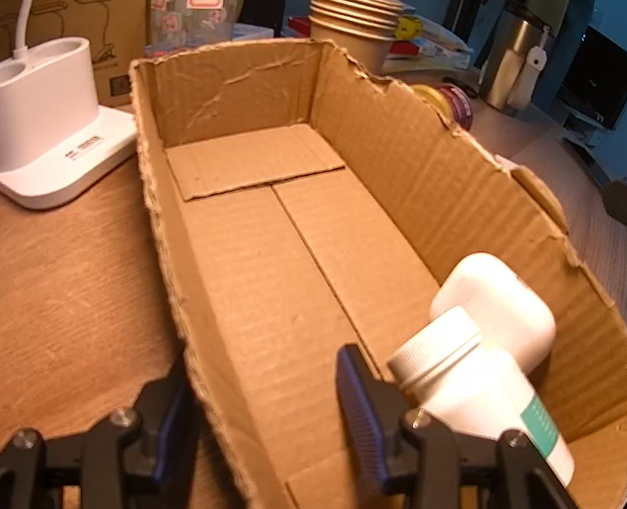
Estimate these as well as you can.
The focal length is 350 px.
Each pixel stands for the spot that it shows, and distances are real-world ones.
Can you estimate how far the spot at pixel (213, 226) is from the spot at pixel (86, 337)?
81 mm
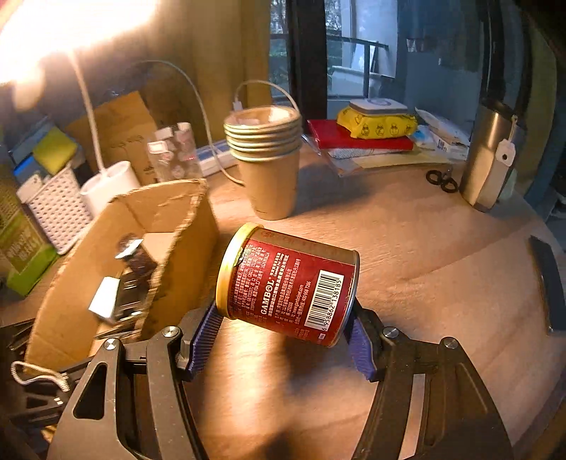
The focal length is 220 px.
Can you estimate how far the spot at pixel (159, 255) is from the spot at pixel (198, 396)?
150 mm
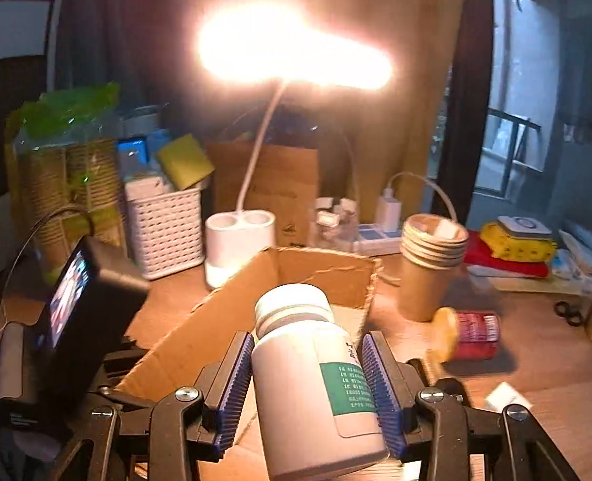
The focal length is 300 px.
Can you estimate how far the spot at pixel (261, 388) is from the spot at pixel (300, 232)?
335 mm
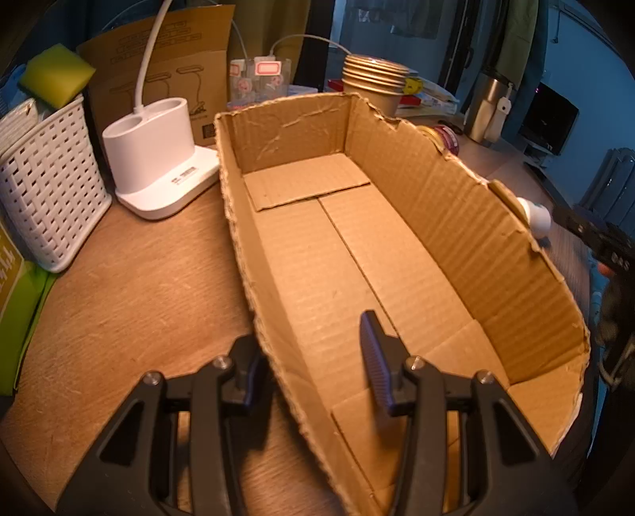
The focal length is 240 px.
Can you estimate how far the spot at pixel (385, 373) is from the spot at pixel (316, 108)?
201 mm
